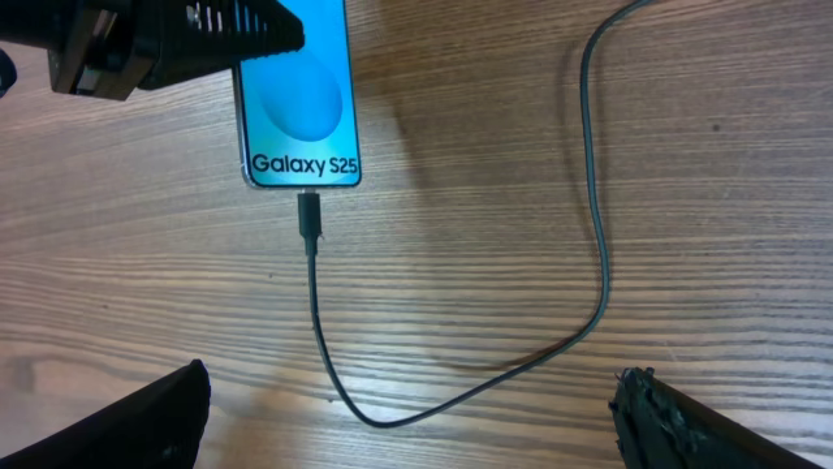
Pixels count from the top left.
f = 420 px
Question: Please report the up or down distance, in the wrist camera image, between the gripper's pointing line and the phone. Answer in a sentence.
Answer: The up/down offset of the phone from the tool axis, in the gripper's own frame, is 50 mm up.

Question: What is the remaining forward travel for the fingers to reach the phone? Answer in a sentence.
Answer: Along the gripper's pointing direction, the phone lies ahead of the fingertips by 165 mm.

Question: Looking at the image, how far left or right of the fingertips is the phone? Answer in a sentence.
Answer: For the fingers to line up with the phone, the hand should shift 64 mm left.

